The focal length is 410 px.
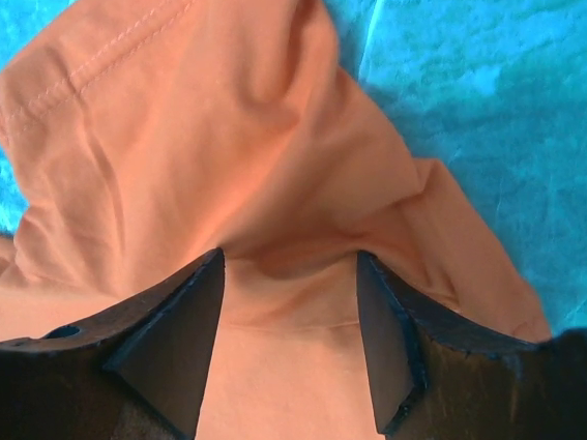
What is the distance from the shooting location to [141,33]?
135mm

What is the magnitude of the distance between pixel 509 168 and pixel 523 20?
4.2 cm

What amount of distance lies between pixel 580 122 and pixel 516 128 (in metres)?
0.017

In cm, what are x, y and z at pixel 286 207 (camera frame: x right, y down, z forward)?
(-0.2, -0.4, 14.2)

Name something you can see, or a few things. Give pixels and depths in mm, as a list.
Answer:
- orange cloth (212, 117): 133 mm

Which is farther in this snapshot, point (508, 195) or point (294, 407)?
point (294, 407)

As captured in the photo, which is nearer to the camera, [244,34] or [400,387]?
[400,387]

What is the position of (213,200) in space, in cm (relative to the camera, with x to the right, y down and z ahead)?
(-2.9, -0.7, 15.1)

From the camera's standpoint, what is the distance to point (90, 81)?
0.481 feet

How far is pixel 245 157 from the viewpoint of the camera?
14.0cm

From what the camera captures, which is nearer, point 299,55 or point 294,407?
point 299,55

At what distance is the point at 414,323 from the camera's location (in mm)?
81

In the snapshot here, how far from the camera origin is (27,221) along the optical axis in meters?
0.180

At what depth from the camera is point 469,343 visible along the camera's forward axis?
0.220 feet

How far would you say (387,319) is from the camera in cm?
9.2

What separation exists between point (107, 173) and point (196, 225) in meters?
0.041

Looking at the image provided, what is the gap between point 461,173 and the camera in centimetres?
12.8

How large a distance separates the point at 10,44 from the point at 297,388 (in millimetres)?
183
